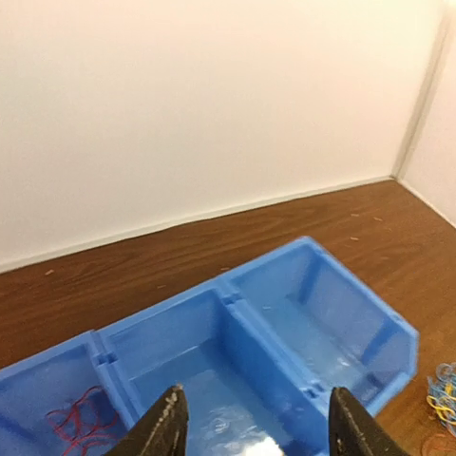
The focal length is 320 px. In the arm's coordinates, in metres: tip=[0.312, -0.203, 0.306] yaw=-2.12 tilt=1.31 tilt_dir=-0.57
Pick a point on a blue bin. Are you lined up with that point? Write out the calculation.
Blue bin: at (14, 398)
Where the gripper would land if it went straight down: below the image
Offset right in the image ≈ -0.242 m
Offset up in the image ≈ 0.042 m
Image right, in the arm's axes = (cos(yaw), sin(yaw)) = (cos(-2.12), sin(-2.12)) = (-0.522, -0.853)
Image up, in the arm's axes = (-sin(yaw), cos(yaw)) = (0.853, -0.522)
Move = offset right · image right + offset up · image up = -0.242 · (-0.522, -0.853) + 0.042 · (0.853, -0.522) = (0.162, 0.185) m
Target = tip + move = (0.312, -0.203) + (0.162, 0.185) = (0.474, -0.018) m
Distance to move = √(0.162² + 0.185²) = 0.246 m
Lined up (within 0.02 m)? 0.246 ≥ 0.02, so no
